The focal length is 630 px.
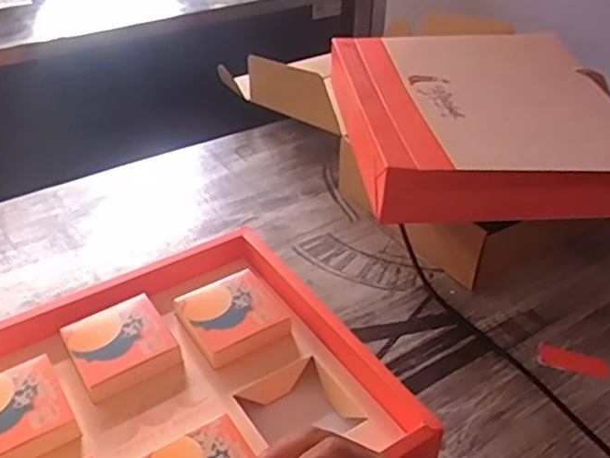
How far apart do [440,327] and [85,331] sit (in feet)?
1.187

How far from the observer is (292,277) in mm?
651

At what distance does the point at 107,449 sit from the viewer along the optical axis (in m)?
0.523

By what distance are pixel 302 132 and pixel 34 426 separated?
0.624 metres

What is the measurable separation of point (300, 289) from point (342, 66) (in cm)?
37.5

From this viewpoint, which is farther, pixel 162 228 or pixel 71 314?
pixel 162 228

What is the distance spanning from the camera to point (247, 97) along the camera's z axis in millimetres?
1031

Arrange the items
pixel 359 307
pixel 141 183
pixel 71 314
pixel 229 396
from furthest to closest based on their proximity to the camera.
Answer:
1. pixel 141 183
2. pixel 359 307
3. pixel 71 314
4. pixel 229 396

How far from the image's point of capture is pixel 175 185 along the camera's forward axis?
0.880m

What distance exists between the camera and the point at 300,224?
0.822 metres

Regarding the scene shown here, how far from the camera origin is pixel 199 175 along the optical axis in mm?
889

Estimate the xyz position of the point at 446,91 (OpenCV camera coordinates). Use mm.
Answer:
(185, -179, 821)

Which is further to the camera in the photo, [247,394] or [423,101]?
[423,101]

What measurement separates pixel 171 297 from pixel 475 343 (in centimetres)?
32.2

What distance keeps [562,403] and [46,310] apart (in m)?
0.508

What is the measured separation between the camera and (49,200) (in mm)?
862

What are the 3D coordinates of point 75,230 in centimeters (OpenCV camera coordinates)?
(-29.4, 0.2, 81.2)

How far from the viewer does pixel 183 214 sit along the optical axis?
830 millimetres

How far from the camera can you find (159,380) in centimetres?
57.1

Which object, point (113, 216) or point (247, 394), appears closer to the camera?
point (247, 394)

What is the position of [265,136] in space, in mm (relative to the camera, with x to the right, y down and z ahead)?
(-64, -147, 1008)

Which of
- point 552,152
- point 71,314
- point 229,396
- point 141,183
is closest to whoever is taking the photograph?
point 229,396

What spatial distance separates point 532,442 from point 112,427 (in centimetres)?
37.2
